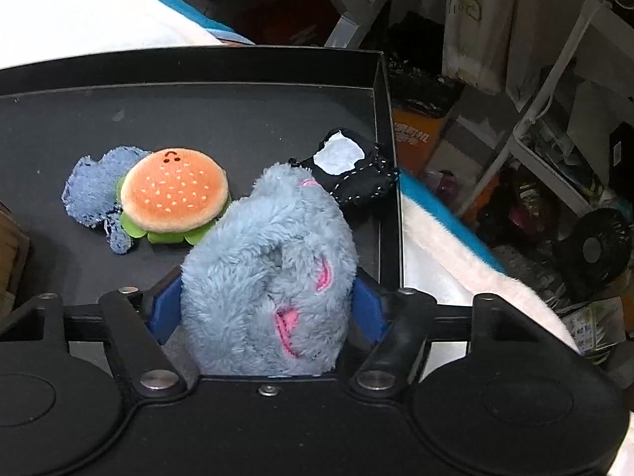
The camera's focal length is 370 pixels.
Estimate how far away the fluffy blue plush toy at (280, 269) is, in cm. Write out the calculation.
Actual size ≈ 6.0 cm
Edge pixels: (182, 268), (356, 271)
Size in the image = sqrt((356 - 182)^2 + (271 - 268)^2) = 174 px
Distance = focal length * actual size / size in the image = 370 * 6.0 / 174 = 12.8 cm
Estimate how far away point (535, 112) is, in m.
0.395
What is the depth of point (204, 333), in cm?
11.6
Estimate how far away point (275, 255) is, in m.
0.123
